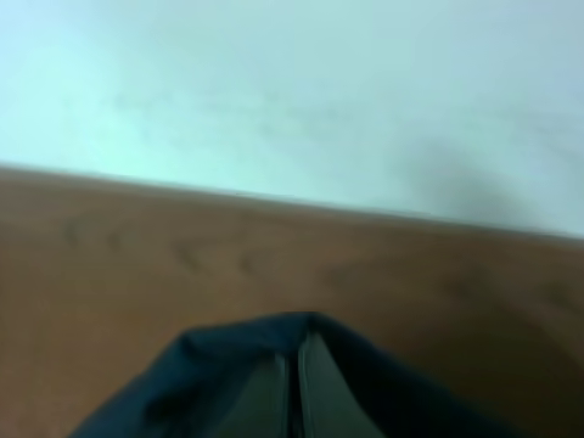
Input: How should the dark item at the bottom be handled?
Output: Gently, as it may be soft fabric
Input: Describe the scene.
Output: The image is blurry and rather dim. A pale, bluish-white area fills the top, with a brown, wood-like surface below it. At the bottom is a dark blue-green shape that looks like fabric, with a lighter grey part in the middle.
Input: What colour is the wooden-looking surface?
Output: Brown
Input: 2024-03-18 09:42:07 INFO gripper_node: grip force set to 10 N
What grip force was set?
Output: 10 N
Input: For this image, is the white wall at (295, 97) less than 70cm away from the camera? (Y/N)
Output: Y
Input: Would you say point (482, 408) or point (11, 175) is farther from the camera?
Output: point (11, 175)
